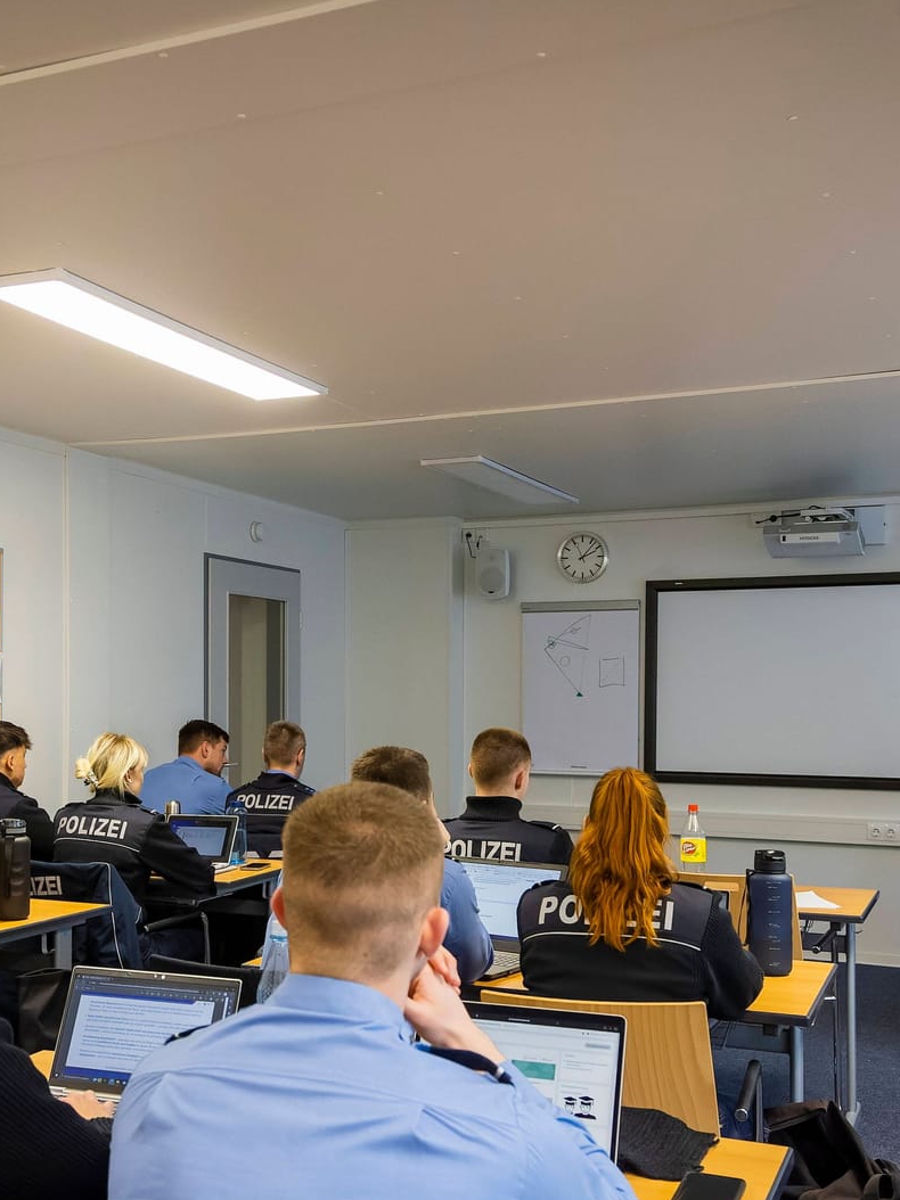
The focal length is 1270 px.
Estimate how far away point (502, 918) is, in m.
3.71
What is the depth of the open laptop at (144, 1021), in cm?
225.0
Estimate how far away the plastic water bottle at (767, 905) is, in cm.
352.7
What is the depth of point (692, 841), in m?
4.59
